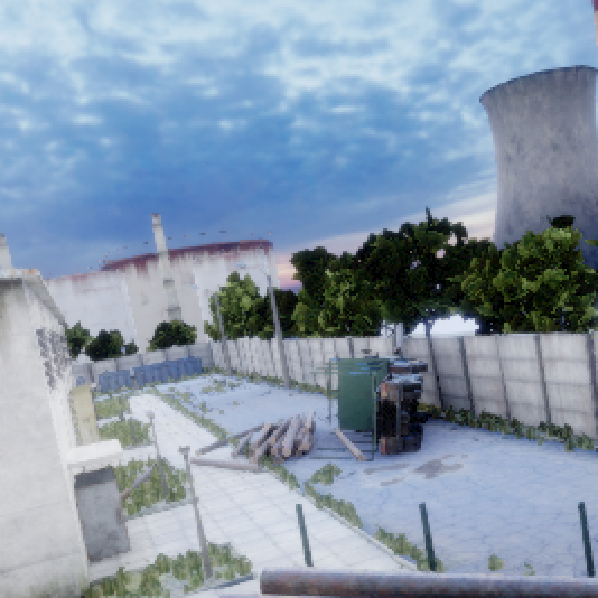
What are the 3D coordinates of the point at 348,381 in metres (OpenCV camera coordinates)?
(2.36, 3.98, 32.31)

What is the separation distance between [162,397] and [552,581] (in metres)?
62.4

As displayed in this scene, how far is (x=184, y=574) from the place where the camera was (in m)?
17.7

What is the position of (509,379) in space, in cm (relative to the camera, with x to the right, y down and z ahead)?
(862, 342, 2818)

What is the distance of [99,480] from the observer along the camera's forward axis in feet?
74.8

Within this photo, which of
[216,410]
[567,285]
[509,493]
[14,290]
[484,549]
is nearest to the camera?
[484,549]

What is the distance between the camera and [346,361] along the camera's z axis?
32321 millimetres

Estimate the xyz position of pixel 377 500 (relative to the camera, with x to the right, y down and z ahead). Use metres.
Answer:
(2.47, 6.32, 21.38)

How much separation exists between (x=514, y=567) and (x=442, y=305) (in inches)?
1070

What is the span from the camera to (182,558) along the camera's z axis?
60.6 ft

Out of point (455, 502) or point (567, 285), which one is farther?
point (567, 285)

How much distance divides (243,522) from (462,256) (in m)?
25.0

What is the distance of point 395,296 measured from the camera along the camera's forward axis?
4318cm

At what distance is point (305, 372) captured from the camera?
55742 millimetres

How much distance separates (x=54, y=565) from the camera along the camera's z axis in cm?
1731

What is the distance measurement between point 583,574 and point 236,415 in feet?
113

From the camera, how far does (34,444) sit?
17410 millimetres

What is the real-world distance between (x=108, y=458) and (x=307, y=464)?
32.6 feet

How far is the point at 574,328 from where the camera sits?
27148 millimetres

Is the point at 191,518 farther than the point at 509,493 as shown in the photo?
Yes

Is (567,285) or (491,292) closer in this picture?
(567,285)

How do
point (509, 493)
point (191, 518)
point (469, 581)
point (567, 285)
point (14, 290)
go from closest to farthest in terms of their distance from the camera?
1. point (469, 581)
2. point (14, 290)
3. point (509, 493)
4. point (191, 518)
5. point (567, 285)

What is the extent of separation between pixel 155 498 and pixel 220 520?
16.4 feet
